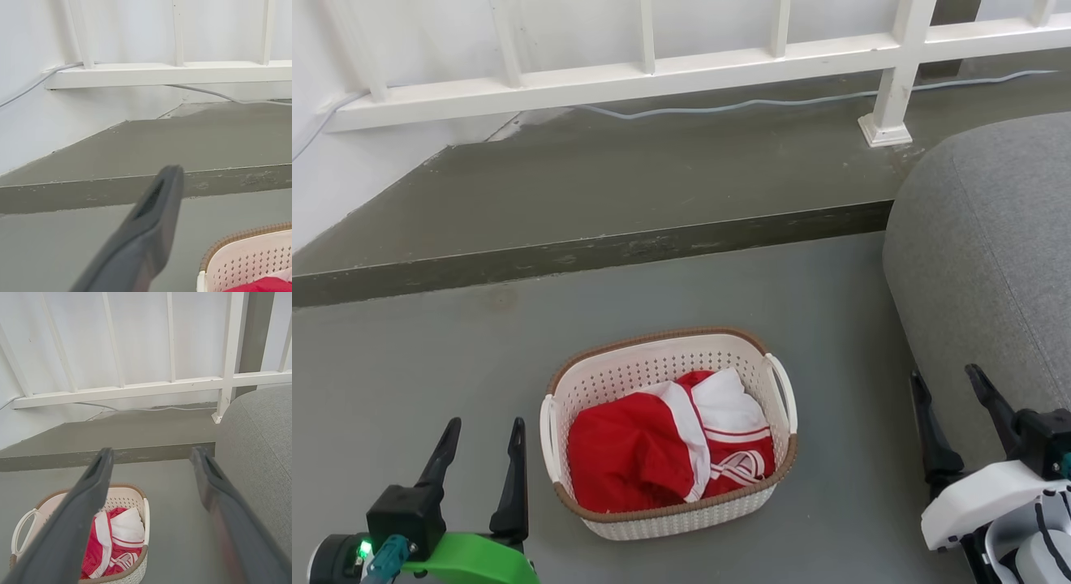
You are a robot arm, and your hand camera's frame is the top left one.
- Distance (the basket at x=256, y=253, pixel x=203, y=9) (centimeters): 67.4
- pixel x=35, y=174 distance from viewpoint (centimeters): 78.4
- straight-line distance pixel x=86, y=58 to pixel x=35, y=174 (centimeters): 26.8
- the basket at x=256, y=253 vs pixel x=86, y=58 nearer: basket at x=256, y=253
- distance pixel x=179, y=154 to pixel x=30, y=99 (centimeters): 32.5
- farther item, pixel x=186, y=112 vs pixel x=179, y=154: pixel x=186, y=112
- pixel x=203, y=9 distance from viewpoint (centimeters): 90.0
